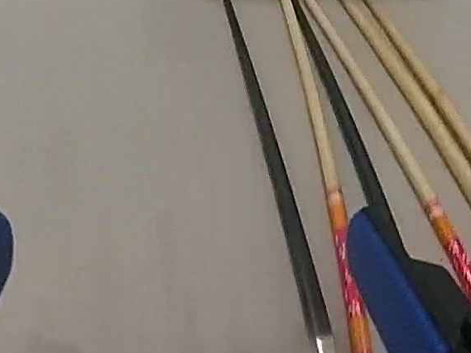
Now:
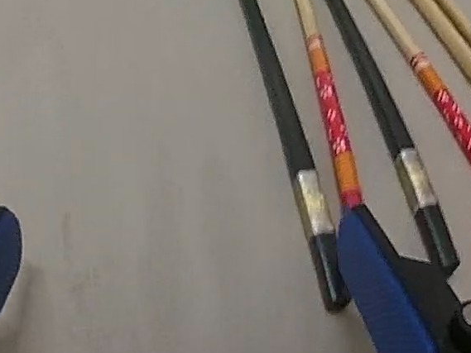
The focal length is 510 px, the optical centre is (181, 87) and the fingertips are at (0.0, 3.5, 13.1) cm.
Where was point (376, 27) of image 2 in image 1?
[392, 169]
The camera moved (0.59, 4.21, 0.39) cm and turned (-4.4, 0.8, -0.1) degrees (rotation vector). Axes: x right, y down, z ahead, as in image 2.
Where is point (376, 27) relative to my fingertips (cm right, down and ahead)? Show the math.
Same point in image 1: (392, 169)
Lens distortion: too large to triangulate
Estimated depth ~ 19.3 cm
Right of the camera ~ 7.8 cm
Down from the camera ~ -2.4 cm
Offset = (right, down, depth) - fingertips = (7.8, -2.4, 19.3) - (0.0, 3.5, 13.1) = (7.8, -5.9, 6.2) cm
Is that point where the fingertips would close? no
